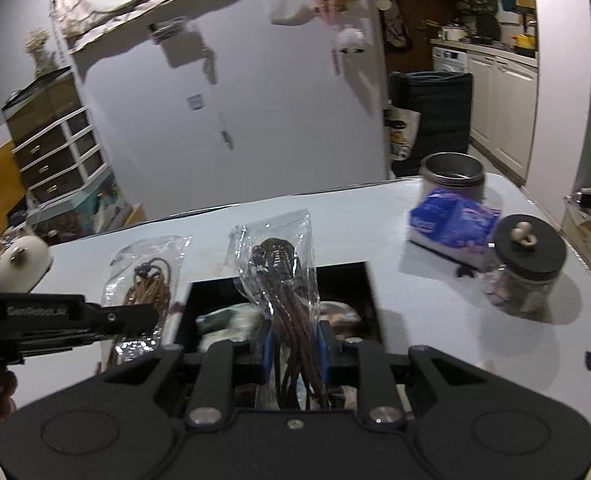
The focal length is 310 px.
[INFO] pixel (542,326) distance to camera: 10.4 inches
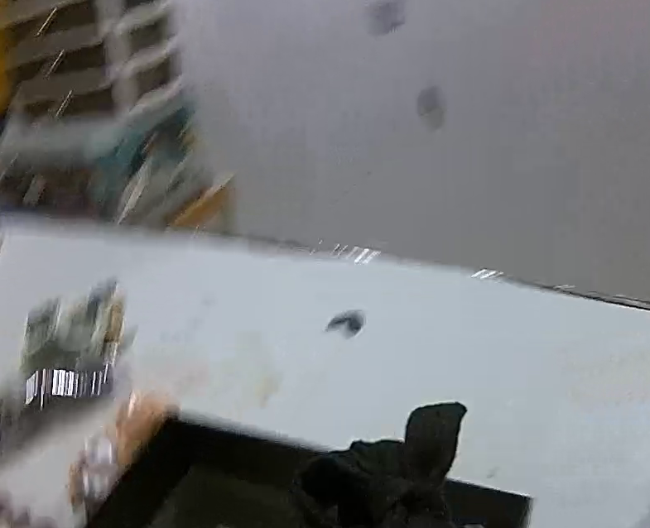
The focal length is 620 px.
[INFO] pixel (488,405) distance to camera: 15.2 inches
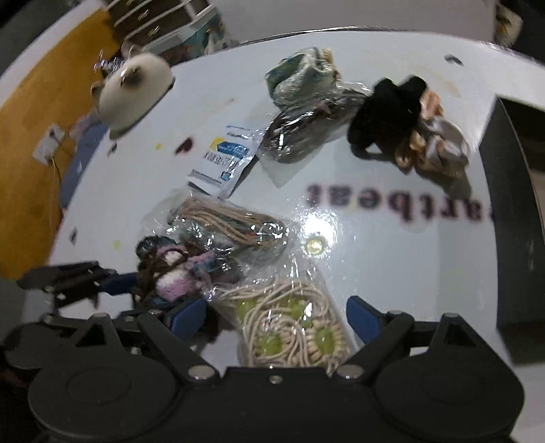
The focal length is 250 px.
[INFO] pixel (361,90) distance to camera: 10.0 inches
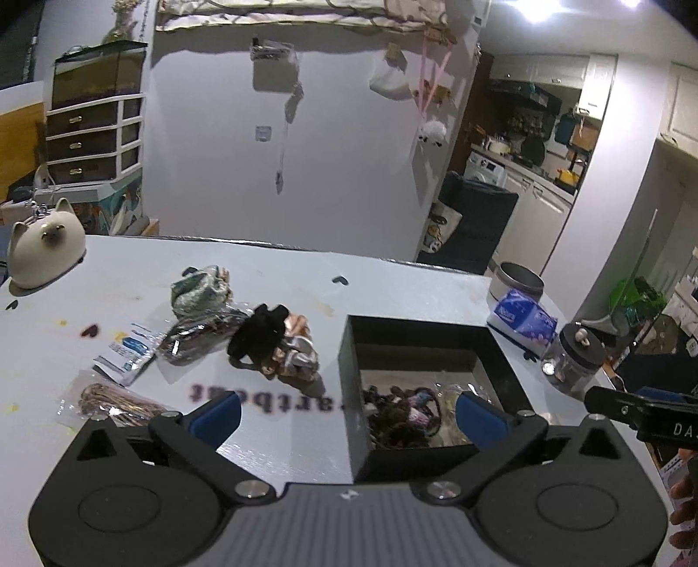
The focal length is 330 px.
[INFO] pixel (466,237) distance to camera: 53.4 inches
